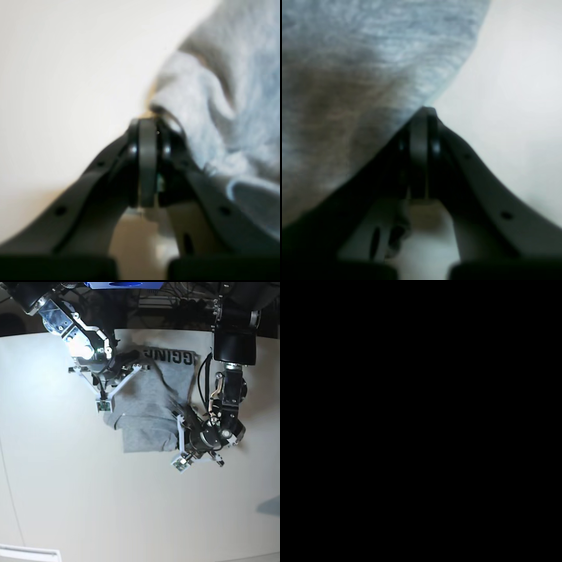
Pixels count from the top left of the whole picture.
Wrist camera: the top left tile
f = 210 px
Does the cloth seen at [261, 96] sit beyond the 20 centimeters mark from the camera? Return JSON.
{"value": false}
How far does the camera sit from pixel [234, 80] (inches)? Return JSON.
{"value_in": 4}
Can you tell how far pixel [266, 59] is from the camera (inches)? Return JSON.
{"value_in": 4}
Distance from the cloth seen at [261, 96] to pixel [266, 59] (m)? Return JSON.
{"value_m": 0.02}
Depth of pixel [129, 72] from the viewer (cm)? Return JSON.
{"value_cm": 13}
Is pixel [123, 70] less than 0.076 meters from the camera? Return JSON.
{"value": false}
